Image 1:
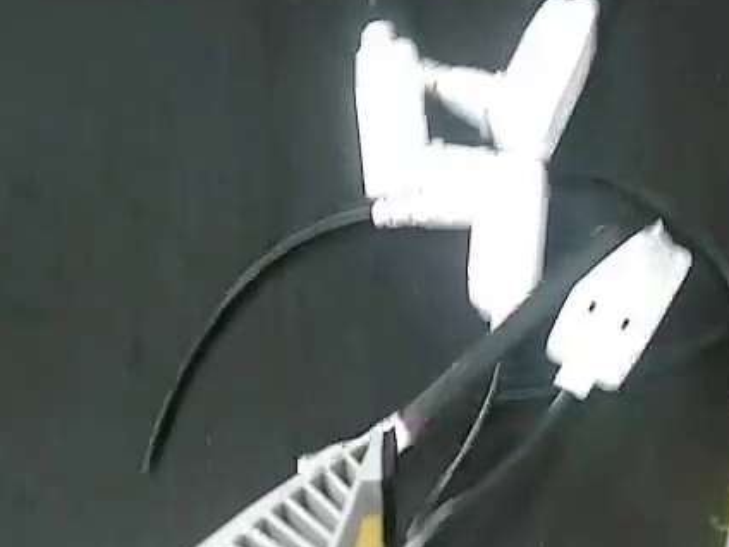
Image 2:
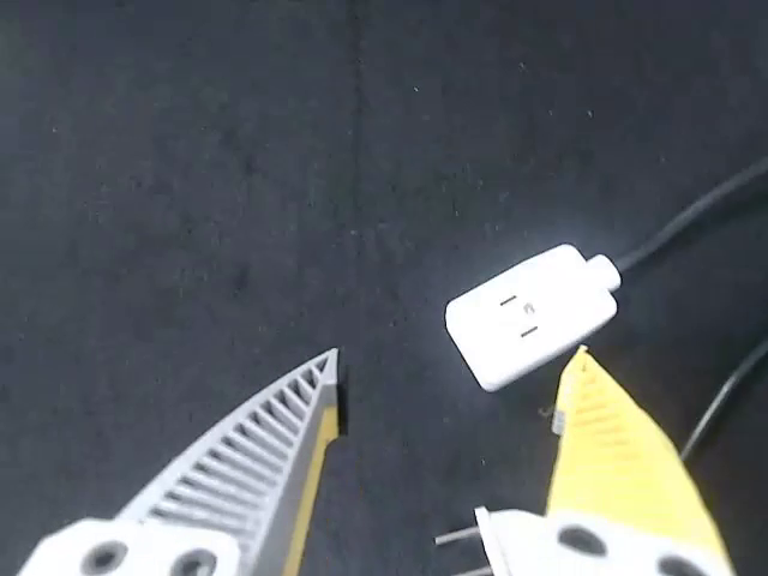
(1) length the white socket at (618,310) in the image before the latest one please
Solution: 63 mm
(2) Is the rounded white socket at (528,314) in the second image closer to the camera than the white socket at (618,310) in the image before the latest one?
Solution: Yep
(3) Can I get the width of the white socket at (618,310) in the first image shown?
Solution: 30 mm
